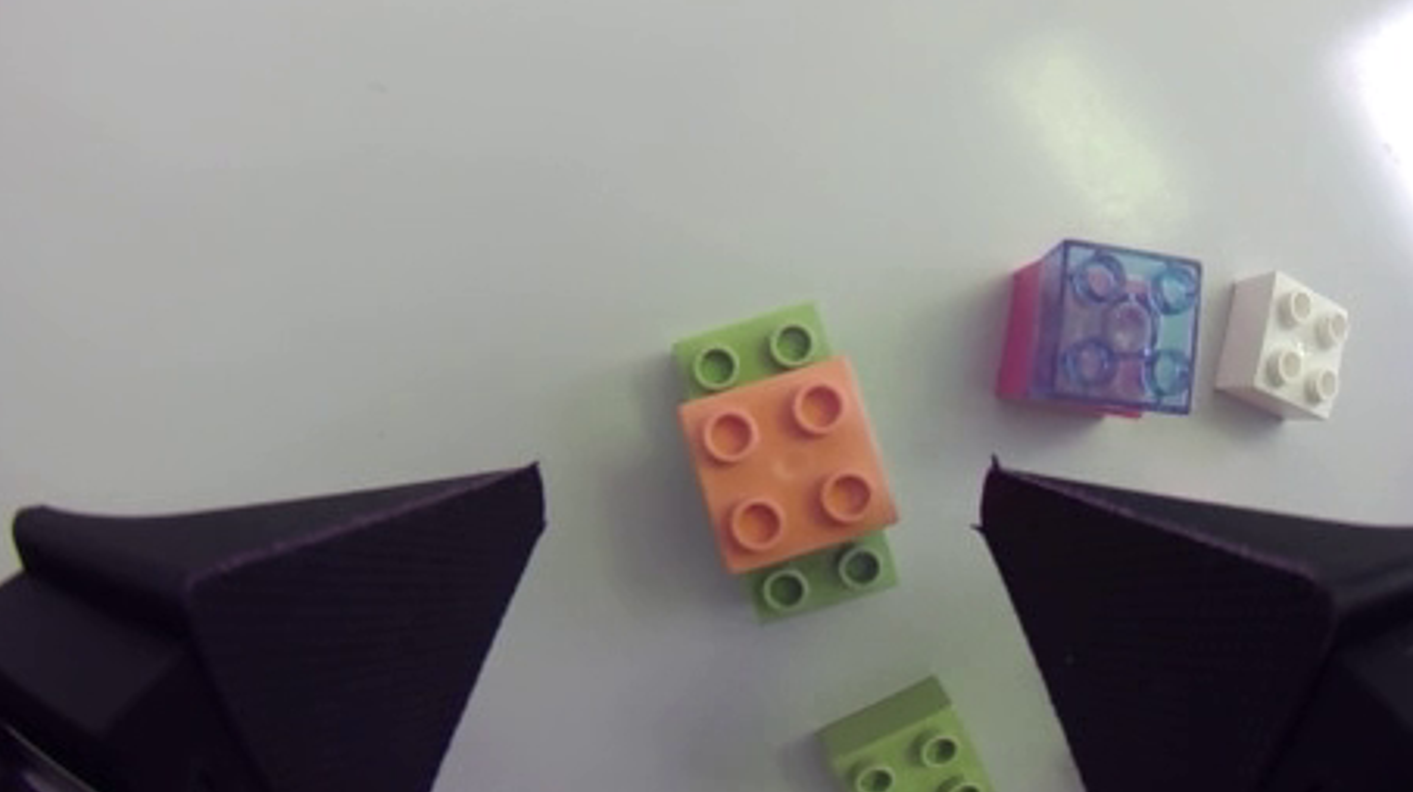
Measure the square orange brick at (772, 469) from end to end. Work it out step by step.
True span ≈ 3.2 cm
Opposite edges: (701, 492), (871, 439)
Apparent span = √((871 − 701)² + (492 − 439)²) = 178 px
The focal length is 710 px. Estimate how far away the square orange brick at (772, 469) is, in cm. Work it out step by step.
Depth = focal length × true span / apparent span = 710 × 3.2 / 178 = 12.8 cm
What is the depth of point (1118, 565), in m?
0.070
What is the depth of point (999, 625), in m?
0.154
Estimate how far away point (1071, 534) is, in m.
0.081
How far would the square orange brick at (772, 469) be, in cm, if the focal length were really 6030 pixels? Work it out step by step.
Depth = focal length × true span / apparent span = 6030 × 3.2 / 178 = 108.4 cm
